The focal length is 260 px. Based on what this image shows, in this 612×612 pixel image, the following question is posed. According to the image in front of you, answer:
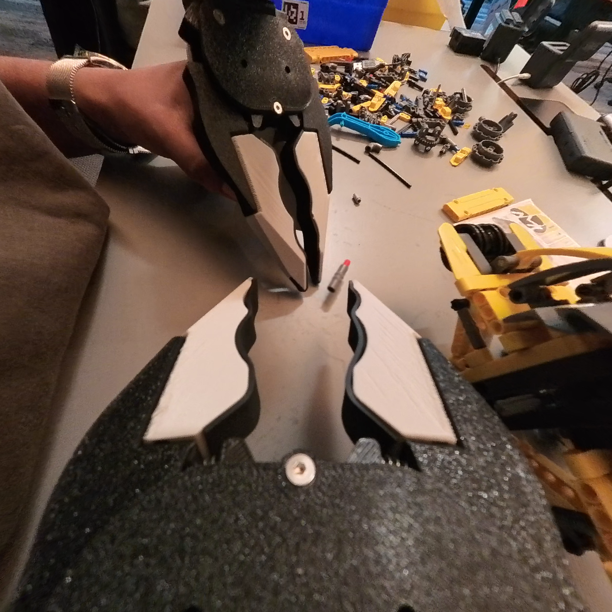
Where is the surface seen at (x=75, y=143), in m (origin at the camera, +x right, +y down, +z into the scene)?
(-0.181, -0.128, 0.202)

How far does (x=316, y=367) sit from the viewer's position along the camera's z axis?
0.174 m

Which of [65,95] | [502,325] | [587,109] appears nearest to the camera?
[502,325]

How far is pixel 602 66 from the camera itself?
2780 mm

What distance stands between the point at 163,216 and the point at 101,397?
0.473 ft

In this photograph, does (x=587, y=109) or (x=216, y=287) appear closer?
(x=216, y=287)

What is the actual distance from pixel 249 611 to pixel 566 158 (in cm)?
54.5

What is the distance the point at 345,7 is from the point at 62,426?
60.5 cm

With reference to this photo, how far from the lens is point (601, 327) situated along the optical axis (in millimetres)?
72

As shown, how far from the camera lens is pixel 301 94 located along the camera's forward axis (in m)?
0.160

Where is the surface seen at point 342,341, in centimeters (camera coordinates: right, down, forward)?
(2.6, 2.6, 18.6)

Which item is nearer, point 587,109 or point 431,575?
point 431,575

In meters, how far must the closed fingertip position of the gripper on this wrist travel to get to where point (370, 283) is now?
0.082

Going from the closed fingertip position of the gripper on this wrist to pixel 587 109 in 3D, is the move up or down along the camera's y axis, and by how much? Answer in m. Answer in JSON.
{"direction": "up", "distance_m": 0.342}

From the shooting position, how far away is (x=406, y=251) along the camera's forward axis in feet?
0.779

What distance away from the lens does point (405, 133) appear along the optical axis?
0.326 metres

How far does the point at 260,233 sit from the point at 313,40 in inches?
18.39

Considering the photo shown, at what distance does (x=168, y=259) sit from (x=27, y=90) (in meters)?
0.140

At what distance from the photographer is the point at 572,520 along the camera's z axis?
0.107 meters

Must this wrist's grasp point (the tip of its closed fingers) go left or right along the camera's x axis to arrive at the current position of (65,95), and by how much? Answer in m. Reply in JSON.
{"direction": "left", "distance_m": 0.161}

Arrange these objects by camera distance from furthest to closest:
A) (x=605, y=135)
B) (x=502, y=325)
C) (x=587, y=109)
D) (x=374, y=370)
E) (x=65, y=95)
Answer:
(x=587, y=109) > (x=605, y=135) > (x=65, y=95) > (x=502, y=325) > (x=374, y=370)

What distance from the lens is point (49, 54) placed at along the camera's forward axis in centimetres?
156.2

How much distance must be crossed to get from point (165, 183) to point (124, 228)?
0.059 m

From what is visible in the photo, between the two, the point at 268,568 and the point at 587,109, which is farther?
the point at 587,109

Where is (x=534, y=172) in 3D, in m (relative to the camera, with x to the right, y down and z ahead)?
(0.299, -0.175, 0.336)

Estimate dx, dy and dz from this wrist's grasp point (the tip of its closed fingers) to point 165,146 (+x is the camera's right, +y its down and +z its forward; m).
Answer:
(-0.095, -0.093, 0.020)

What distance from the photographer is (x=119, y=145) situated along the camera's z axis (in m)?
0.205
